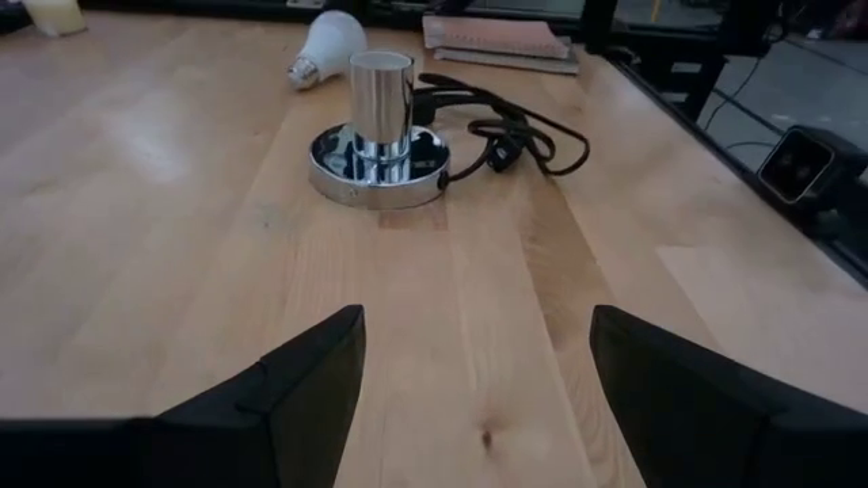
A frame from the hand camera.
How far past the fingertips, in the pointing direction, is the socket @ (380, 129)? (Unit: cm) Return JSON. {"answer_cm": 20}
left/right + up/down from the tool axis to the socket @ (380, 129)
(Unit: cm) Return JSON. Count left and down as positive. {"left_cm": 5, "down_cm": -3}
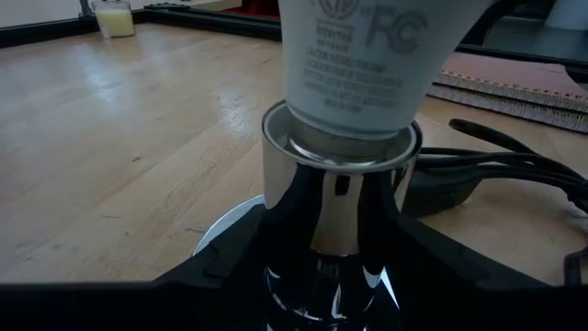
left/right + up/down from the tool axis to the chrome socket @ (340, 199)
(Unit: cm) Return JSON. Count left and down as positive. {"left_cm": 0, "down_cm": -2}
